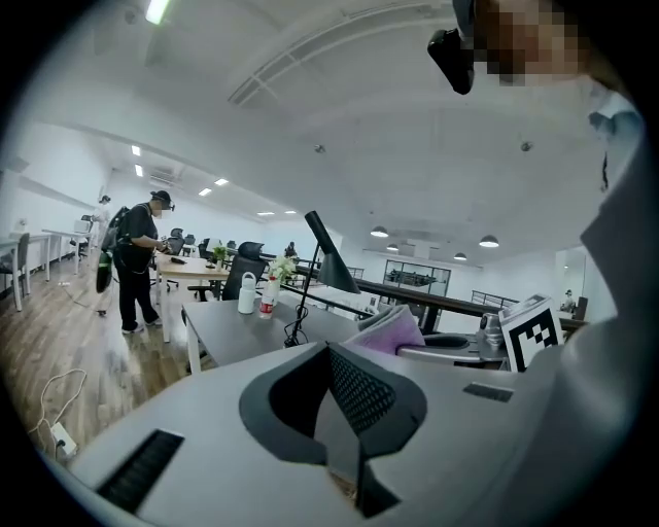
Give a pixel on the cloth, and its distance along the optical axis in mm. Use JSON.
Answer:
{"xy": [389, 332], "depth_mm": 183}

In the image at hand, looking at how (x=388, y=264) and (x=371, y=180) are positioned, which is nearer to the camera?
(x=371, y=180)

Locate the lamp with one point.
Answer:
[319,247]

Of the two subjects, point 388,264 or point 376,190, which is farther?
point 388,264

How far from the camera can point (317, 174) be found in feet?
11.101

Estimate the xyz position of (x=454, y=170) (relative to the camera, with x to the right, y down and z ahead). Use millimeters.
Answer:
(2600, -1934, 2427)

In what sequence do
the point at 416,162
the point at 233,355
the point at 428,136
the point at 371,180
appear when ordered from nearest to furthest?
the point at 233,355
the point at 428,136
the point at 416,162
the point at 371,180

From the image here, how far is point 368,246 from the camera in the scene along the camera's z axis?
613.2 centimetres

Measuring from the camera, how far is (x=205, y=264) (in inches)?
68.19

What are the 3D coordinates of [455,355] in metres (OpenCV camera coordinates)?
(0.137, 0.101, 0.126)

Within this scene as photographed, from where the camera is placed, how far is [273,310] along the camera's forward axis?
0.874m

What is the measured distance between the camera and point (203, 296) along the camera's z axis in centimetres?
123.7

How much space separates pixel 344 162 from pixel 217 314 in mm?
3650

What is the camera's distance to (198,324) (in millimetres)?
492

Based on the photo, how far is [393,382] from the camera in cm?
5.7

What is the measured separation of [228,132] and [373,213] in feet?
14.829

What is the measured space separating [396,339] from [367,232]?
610.2cm

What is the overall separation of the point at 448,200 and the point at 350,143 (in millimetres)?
2851

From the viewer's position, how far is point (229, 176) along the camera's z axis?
2.007m
